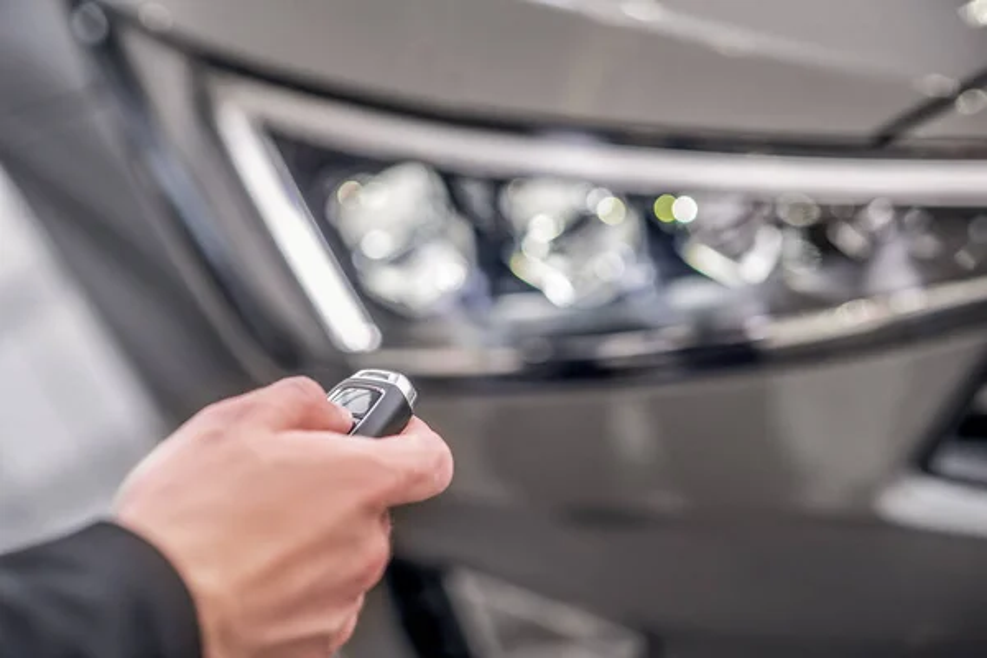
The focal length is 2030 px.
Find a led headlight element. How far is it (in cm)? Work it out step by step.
Position in the image: (403, 237)
Edges: (359, 175), (449, 301)
Size in pixels = sqrt((449 - 359)^2 + (301 - 175)^2) = 155 px
Physical size ≈ 7.4 cm
Depth = focal length * physical size / size in pixels = 2030 * 7.4 / 155 = 96.9 cm
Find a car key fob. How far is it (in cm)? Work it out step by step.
Position in the image: (375, 402)
Edges: (329, 393), (413, 408)
Size in pixels = sqrt((413 - 329)^2 + (408 - 393)^2) = 85 px
Physical size ≈ 3.4 cm
Depth = focal length * physical size / size in pixels = 2030 * 3.4 / 85 = 81.2 cm
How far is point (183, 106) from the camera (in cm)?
97.1
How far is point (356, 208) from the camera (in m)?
0.974
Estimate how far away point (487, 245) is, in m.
0.969
